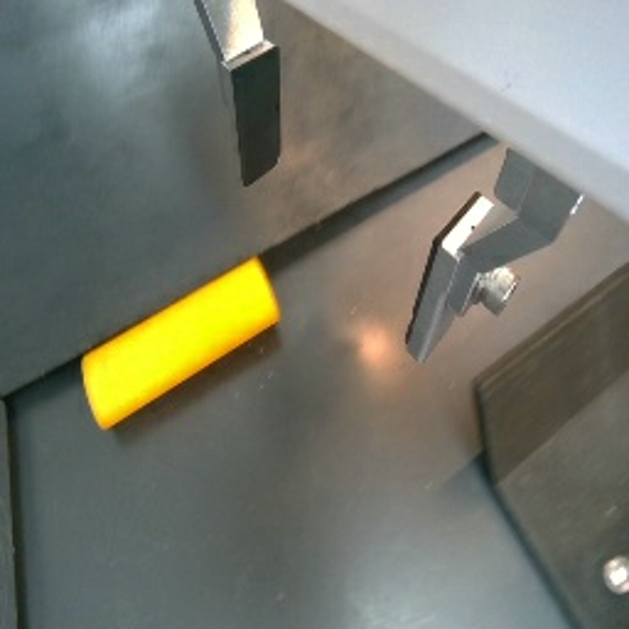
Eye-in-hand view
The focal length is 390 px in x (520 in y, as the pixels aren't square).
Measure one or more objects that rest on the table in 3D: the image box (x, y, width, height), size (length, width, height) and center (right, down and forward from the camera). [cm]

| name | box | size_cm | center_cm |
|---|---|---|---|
| yellow cylinder | [81, 258, 199, 172] | [9.9, 2.9, 2.4] | [-6.9, 1.3, 20.6] |

